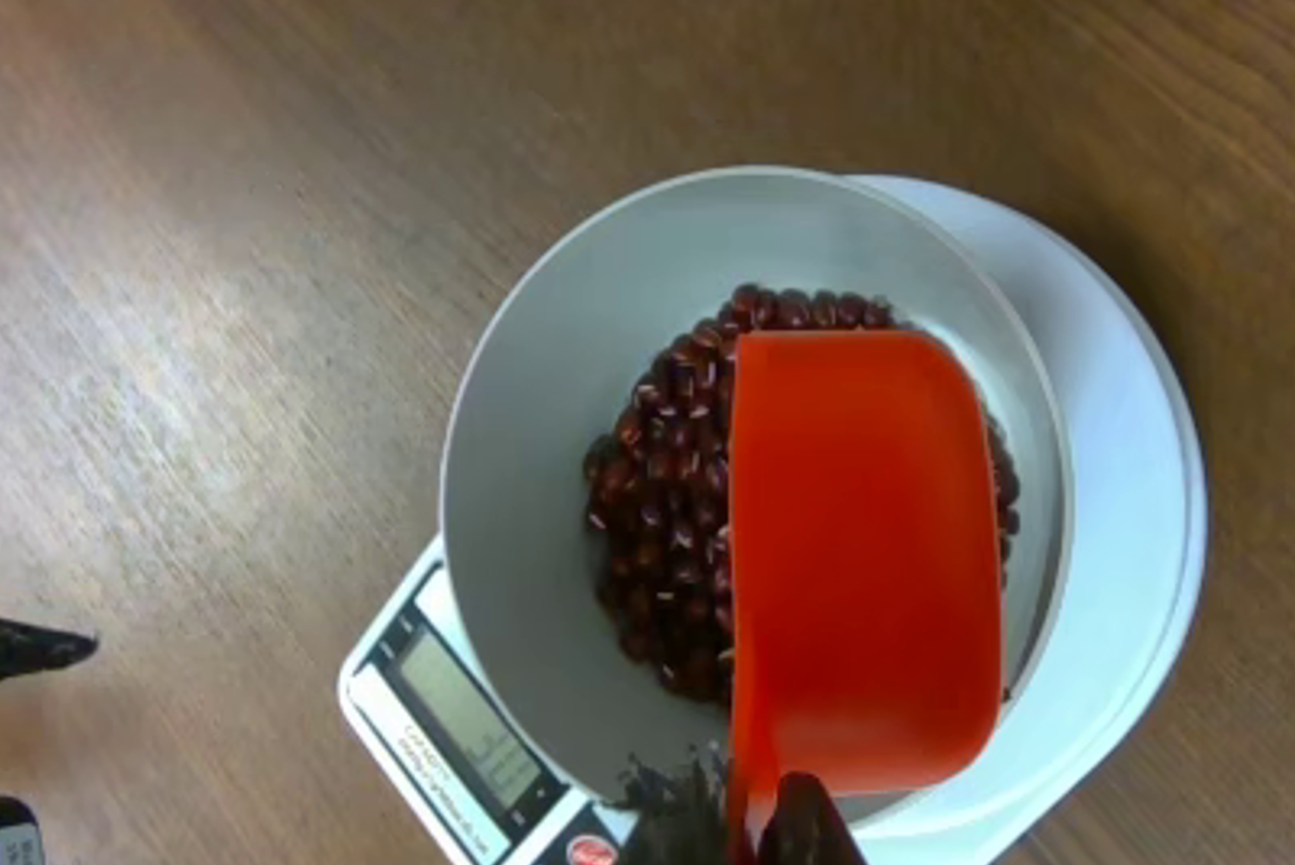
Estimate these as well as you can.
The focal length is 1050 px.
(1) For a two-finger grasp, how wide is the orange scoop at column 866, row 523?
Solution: 2.8 cm
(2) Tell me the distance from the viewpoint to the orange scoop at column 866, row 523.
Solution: 10.9 cm
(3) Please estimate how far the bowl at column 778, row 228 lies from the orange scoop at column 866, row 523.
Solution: 11.2 cm
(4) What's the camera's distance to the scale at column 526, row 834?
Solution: 27.4 cm
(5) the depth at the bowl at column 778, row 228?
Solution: 20.9 cm
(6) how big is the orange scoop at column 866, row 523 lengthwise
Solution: 5.1 cm
